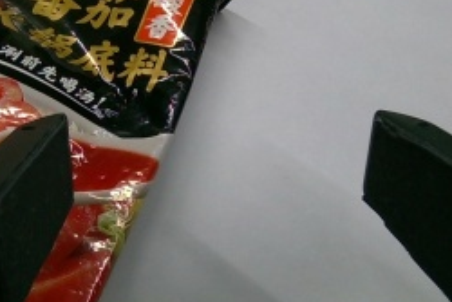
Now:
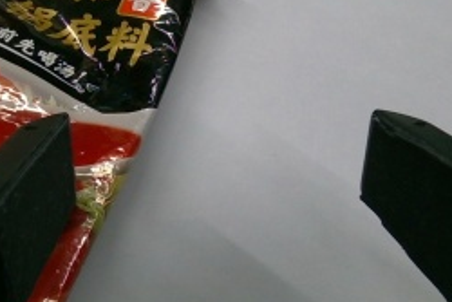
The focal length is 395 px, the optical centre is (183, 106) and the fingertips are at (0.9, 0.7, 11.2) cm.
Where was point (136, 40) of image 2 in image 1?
[153, 67]
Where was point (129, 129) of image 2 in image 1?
[147, 154]
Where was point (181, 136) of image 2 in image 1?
[197, 160]
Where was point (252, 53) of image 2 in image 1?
[265, 77]
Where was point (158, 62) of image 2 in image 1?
[174, 88]
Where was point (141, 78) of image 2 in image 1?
[158, 104]
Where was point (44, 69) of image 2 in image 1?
[66, 95]
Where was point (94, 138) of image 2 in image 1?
[114, 162]
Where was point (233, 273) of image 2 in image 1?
[248, 295]
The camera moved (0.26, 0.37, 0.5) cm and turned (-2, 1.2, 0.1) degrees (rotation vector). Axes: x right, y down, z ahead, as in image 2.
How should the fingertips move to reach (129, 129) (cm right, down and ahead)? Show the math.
In image 1: (147, 154)
Lens distortion: small
With the camera's turn undone = (147, 154) rotated by (2, -1.2, -0.1) degrees = (139, 140)
Disparity in y = 140 − 129 = 11 px
Pixels from centre = 140 − 106 = 34 px
Depth = (focal length × move down − pixels from centre × move ahead) / disparity = (395 × 0.37 − 34 × 0.5) / 11 = (146.15 − 17) / 11 = 129.15 / 11 = 11.7 cm
Right of the camera = (x − centre x) × depth / focal length = (129 − 183) × 11.7 / 395 = -1.6 cm
Down from the camera = (y − centre y) × depth / focal length = (129 − 106) × 11.7 / 395 = 0.7 cm
Offset = (right, down, depth) − fingertips = (-1.6, 0.7, 11.7) − (0.9, 0.7, 11.2) = (-2.5, 0.0, 0.5) cm
Between the fingers? maybe
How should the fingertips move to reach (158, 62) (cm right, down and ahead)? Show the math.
In image 1: (174, 88)
Lens distortion: small
With the camera's turn undone = (174, 88) rotated by (2, -1.2, -0.1) degrees = (166, 74)
Disparity in y = 74 − 62 = 12 px
Pixels from centre = 74 − 106 = -32 px
Depth = (focal length × move down − pixels from centre × move ahead) / disparity = (395 × 0.37 − (-32) × 0.5) / 12 = (146.15 − (-16)) / 12 = 162.15 / 12 = 13.5 cm
Right of the camera = (x − centre x) × depth / focal length = (158 − 183) × 13.5 / 395 = -0.9 cm
Down from the camera = (y − centre y) × depth / focal length = (62 − 106) × 13.5 / 395 = -1.5 cm
Offset = (right, down, depth) − fingertips = (-0.9, -1.5, 13.5) − (0.9, 0.7, 11.2) = (-1.8, -2.2, 2.3) cm
Between the fingers? no
